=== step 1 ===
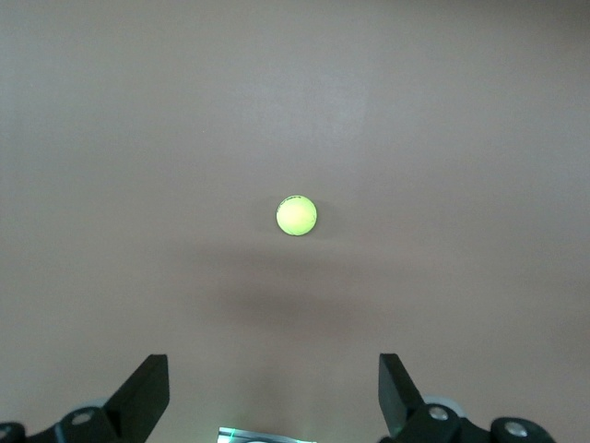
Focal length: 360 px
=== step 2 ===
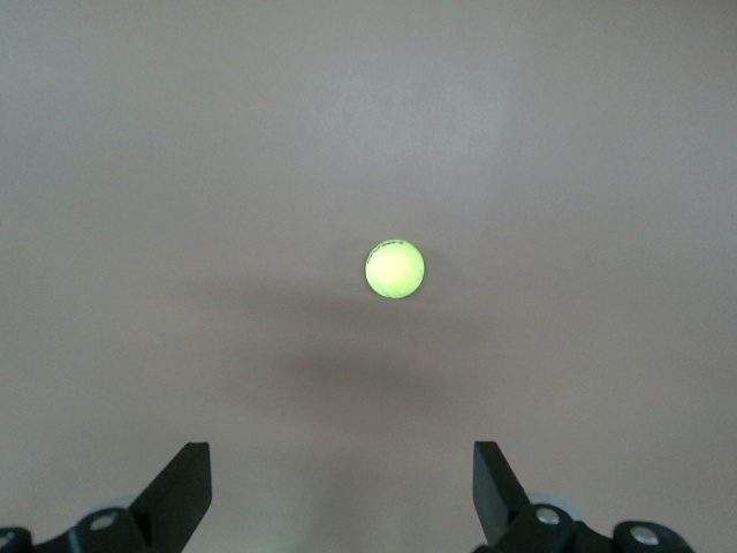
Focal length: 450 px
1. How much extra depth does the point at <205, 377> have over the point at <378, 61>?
8.0 cm
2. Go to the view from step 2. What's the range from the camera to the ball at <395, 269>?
52.1 cm
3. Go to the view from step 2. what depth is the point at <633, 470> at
58.4 cm
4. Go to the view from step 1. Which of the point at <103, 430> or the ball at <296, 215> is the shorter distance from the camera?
The point at <103, 430>
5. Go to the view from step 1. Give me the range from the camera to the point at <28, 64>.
58.6 cm
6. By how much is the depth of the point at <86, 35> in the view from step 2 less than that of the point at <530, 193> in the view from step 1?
10.7 cm
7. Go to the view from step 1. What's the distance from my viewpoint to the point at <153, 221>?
62.6 cm
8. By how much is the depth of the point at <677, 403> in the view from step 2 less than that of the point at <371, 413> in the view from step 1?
11.5 cm
